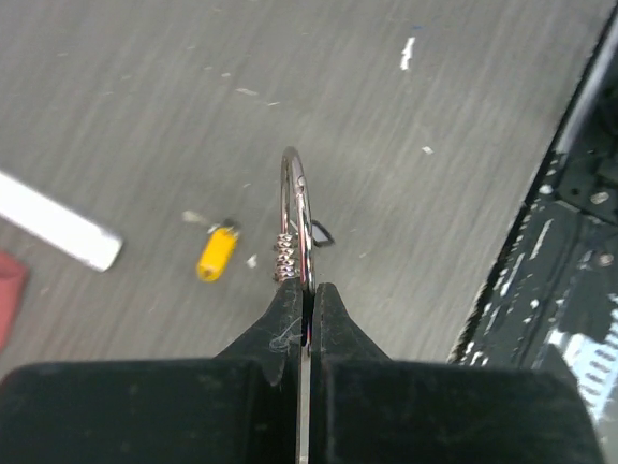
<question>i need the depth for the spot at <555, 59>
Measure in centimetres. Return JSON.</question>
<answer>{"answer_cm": 38.4}</answer>
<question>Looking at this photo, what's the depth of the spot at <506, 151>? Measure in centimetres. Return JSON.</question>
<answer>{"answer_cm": 37.6}</answer>
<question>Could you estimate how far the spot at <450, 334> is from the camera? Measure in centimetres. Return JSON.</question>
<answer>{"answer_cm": 36.1}</answer>
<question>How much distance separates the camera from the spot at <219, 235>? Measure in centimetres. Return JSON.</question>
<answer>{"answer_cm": 36.4}</answer>
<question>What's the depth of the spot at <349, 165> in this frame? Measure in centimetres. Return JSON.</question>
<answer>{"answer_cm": 37.6}</answer>
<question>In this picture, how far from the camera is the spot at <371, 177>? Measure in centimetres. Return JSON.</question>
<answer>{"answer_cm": 37.5}</answer>
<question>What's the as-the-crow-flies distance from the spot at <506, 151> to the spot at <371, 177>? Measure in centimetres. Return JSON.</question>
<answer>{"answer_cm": 12.5}</answer>
